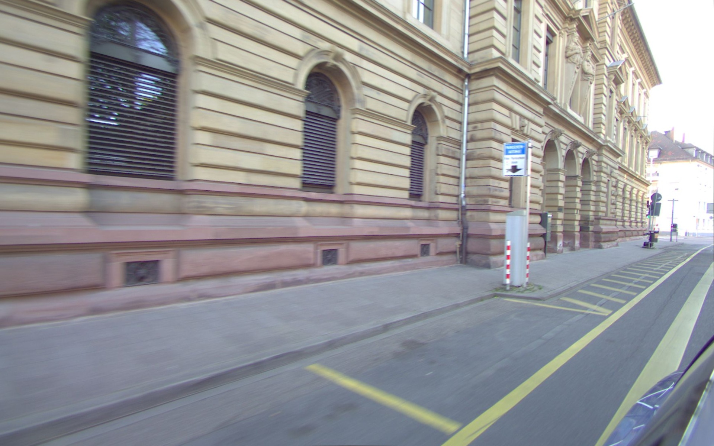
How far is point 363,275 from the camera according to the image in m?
7.90

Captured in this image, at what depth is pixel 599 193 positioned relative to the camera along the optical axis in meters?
20.6

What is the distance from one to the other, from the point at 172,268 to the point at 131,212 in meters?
0.97

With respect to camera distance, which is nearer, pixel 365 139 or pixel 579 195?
pixel 365 139

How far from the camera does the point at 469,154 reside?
11.2 metres

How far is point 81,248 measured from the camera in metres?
4.62

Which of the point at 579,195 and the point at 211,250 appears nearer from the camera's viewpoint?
the point at 211,250

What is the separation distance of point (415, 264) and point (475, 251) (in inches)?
103

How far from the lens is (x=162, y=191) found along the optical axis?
559cm

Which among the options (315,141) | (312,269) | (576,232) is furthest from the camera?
(576,232)

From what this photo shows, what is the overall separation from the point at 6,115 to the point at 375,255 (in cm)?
631

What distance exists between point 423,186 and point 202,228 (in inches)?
267

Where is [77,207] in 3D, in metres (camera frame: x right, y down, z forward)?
(-3.41, -0.13, 4.58)

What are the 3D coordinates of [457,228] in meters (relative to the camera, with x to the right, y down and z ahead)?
(3.09, 0.28, 10.78)

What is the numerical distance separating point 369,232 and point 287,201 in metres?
2.17

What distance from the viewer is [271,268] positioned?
6512 millimetres

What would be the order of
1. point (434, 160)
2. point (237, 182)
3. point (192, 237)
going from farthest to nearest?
point (434, 160) > point (237, 182) > point (192, 237)

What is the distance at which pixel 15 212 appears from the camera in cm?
418

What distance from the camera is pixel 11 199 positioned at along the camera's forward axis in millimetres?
4134

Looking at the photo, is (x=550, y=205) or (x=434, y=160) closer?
(x=434, y=160)

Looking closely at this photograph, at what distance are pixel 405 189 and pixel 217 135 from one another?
4957 mm

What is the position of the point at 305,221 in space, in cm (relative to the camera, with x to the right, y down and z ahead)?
(-89, 5, 700)

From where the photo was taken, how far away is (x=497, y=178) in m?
11.0
